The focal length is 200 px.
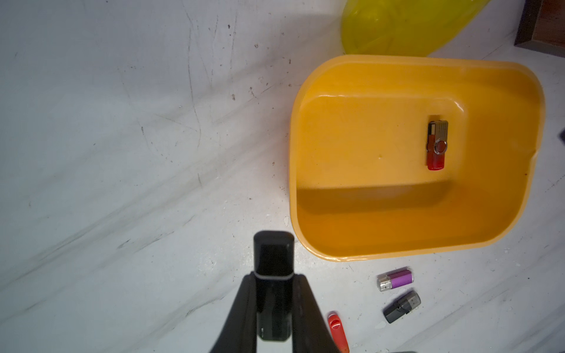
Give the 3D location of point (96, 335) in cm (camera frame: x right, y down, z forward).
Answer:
(-21.2, 17.6, 22.9)

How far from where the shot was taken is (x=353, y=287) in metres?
0.267

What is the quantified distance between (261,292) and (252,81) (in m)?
0.186

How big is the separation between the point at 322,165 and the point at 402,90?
0.117 metres

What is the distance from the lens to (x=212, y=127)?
0.210 metres

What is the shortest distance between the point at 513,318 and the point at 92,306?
602 mm

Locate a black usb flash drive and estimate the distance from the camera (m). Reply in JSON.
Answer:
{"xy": [273, 256], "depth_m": 0.085}

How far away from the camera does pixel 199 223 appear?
225 mm

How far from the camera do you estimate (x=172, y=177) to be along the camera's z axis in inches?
8.36

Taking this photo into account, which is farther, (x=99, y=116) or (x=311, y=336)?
(x=99, y=116)

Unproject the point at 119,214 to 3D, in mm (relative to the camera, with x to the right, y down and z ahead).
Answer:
(-170, 40, 211)

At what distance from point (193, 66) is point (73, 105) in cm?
11.9

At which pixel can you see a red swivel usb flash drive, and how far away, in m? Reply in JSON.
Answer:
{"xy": [436, 145], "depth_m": 0.233}

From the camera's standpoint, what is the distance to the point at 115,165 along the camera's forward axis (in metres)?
0.203

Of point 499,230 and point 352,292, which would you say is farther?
point 352,292

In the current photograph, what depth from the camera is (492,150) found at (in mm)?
226

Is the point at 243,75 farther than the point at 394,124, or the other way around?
the point at 394,124

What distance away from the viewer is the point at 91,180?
0.663ft

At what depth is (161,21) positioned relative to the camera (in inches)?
7.39
